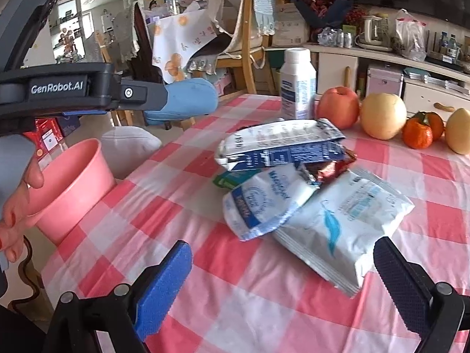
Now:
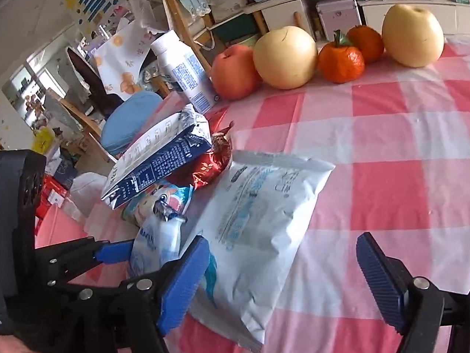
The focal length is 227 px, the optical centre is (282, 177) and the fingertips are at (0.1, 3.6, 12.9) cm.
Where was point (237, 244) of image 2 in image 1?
[356, 219]
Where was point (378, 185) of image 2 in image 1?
[440, 216]
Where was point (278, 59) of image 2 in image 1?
[385, 117]
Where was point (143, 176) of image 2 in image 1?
[278, 155]
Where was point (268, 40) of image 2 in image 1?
[382, 99]
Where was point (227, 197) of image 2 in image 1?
[349, 189]
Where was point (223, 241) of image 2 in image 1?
[345, 213]
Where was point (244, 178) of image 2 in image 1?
[364, 183]
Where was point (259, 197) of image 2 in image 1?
[376, 199]
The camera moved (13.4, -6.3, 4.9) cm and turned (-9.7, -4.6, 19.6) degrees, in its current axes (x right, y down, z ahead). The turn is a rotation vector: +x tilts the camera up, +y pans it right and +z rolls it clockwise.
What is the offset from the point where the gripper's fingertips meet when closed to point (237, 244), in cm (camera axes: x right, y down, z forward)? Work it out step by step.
In image 1: (356, 219)
Lens distortion: too large to triangulate
Estimated depth ≈ 14.3 cm
Right of the camera ≈ -3.0 cm
Down from the camera ≈ 4.4 cm
Offset = (right, down, depth) - fingertips = (-3.0, 4.4, 14.3) - (0.1, 3.6, 12.9) = (-3.1, 0.8, 1.4) cm
Between the fingers? maybe
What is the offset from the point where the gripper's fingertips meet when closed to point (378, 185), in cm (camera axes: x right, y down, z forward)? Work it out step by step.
In image 1: (440, 216)
Lens distortion: too large to triangulate
Estimated depth ≈ 15.3 cm
Right of the camera ≈ 7.0 cm
Down from the camera ≈ 0.6 cm
Offset = (right, down, depth) - fingertips = (7.0, 0.6, 15.3) - (0.1, 3.6, 12.9) = (6.9, -3.0, 2.4) cm
Between the fingers? no
